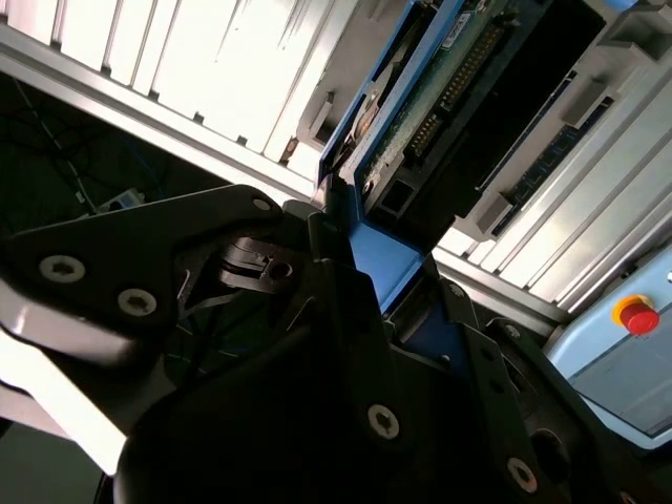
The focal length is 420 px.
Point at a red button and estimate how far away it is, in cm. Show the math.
Pixel: (641, 319)
Endpoints: (627, 329), (649, 308)
Size in pixels = √((649 - 627)² + (329 - 308)²) = 30 px
Real size ≈ 2.7 cm
Distance from the camera = focal length · real size / size in pixels = 420 · 2.7 / 30 = 37.8 cm
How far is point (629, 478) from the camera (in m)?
0.085
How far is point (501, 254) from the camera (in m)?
0.412
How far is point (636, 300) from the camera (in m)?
0.390
